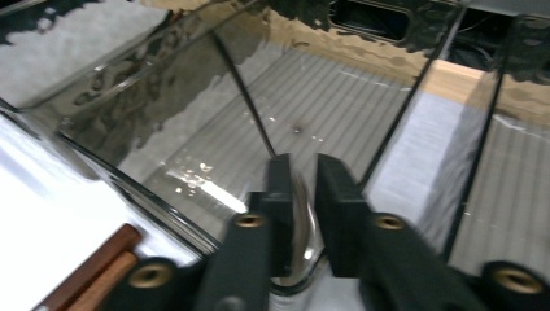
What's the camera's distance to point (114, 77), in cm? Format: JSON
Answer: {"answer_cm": 19.4}
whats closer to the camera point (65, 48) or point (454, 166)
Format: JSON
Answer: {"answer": "point (454, 166)"}
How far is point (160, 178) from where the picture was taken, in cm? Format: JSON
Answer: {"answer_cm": 22.0}
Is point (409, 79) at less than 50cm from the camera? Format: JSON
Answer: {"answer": true}
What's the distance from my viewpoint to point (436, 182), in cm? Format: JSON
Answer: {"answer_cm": 20.4}
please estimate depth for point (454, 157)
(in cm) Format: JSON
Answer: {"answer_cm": 17.6}
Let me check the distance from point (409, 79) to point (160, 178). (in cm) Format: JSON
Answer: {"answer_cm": 24.9}
